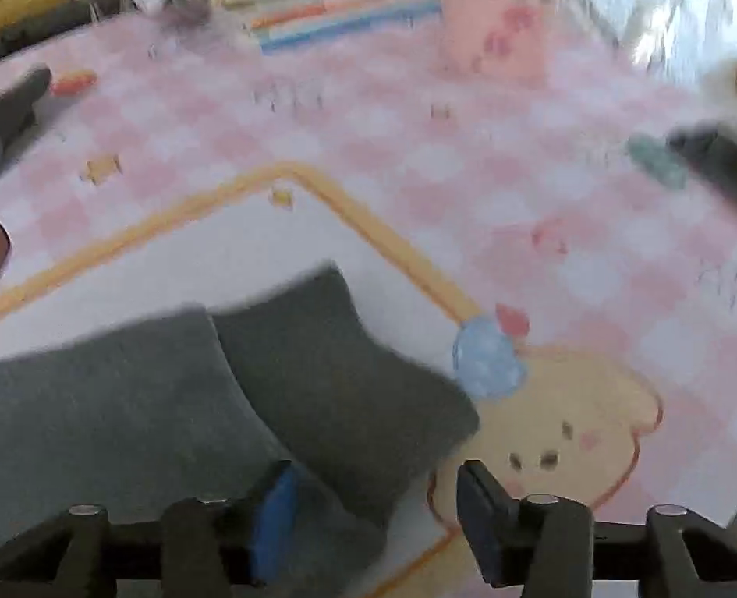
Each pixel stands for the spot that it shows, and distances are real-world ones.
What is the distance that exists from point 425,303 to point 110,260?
0.14 m

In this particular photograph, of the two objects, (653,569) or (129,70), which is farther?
(129,70)

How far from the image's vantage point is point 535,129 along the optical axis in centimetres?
33.3

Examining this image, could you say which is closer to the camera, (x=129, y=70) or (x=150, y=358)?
(x=150, y=358)

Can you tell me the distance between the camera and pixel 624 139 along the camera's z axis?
334mm

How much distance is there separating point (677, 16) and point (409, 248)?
0.66 m

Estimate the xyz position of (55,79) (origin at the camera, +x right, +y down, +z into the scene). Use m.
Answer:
(-0.238, -0.171, 0.378)

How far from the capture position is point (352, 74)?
14.57 inches

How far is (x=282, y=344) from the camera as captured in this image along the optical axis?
8.26 inches

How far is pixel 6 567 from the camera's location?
6.5 centimetres

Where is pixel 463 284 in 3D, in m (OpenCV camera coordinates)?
(0.040, -0.006, 0.243)

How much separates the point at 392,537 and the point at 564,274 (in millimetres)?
141

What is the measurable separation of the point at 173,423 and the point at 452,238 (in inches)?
5.89

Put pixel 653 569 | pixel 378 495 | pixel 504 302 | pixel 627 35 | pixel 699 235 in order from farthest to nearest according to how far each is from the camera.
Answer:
pixel 627 35 > pixel 699 235 > pixel 504 302 > pixel 378 495 > pixel 653 569

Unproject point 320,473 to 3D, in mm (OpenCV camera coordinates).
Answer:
(-15, 54, 174)

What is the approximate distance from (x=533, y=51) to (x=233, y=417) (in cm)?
31.3

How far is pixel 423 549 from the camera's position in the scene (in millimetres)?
167

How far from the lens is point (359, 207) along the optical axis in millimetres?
274

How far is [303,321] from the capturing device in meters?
0.22

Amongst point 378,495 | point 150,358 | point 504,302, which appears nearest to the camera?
point 378,495

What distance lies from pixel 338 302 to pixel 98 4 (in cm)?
44.1

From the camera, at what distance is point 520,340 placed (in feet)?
0.73

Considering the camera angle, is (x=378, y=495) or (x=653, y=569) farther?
(x=378, y=495)
